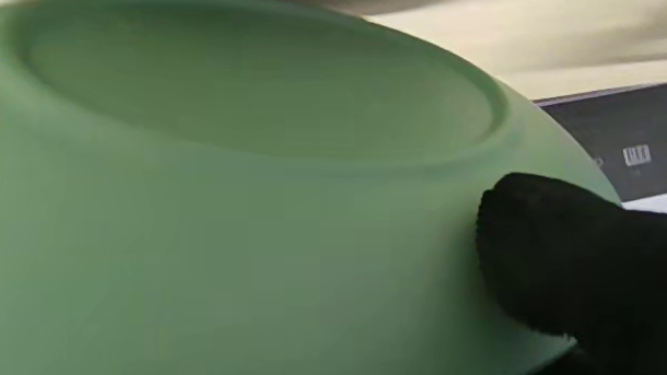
Give an estimate of the distance between the spot at pixel (378, 340) and the spot at pixel (629, 182). Give it in mm. Roughly 537mm in a straight line.
Would the spot at pixel (531, 63) be farther from the viewpoint than the spot at pixel (385, 314)? yep
The spot at pixel (140, 242) — depth, in mm? 91mm or so.
distance from camera to the spot at pixel (470, 299), in mm? 96mm or so.
quick check: the spot at pixel (629, 182) or the spot at pixel (378, 340) closer to cam? The spot at pixel (378, 340) sits closer.
Along the viewing direction, how far away is the spot at pixel (289, 276), in mm? Estimated at 92mm.
